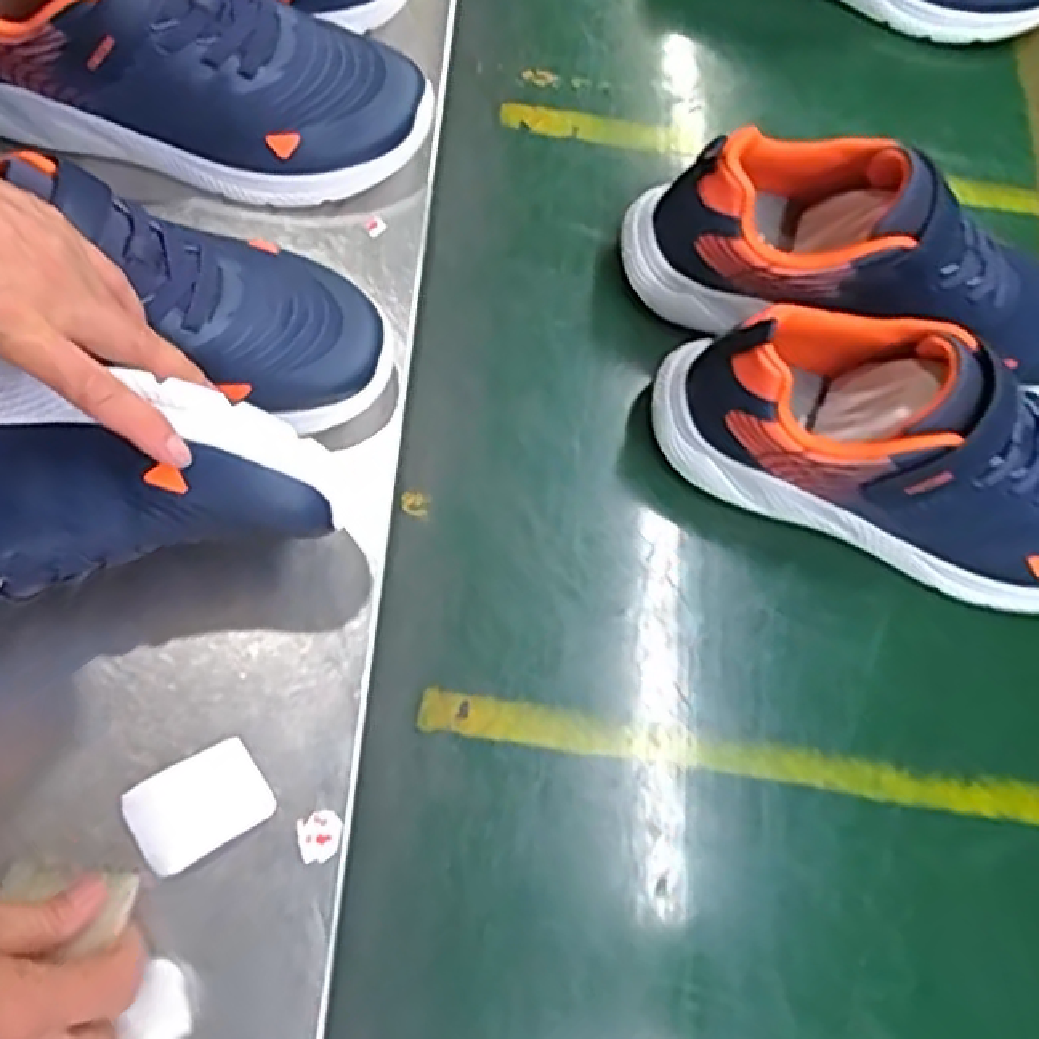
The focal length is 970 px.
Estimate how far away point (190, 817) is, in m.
0.404
